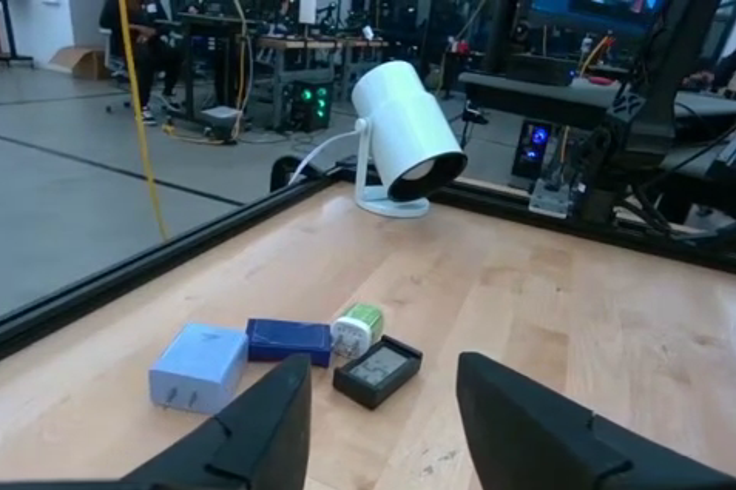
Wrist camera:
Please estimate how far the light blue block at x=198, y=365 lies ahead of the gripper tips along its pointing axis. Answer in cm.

17.4

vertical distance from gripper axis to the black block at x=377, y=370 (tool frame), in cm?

down by 11.9

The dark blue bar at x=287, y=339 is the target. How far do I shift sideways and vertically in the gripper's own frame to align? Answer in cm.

left by 4.5 and down by 10.6

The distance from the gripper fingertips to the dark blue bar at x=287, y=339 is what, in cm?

25.6

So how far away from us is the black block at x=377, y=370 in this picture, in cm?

34.5

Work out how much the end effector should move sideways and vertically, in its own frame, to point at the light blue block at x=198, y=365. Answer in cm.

left by 9.5 and down by 9.7

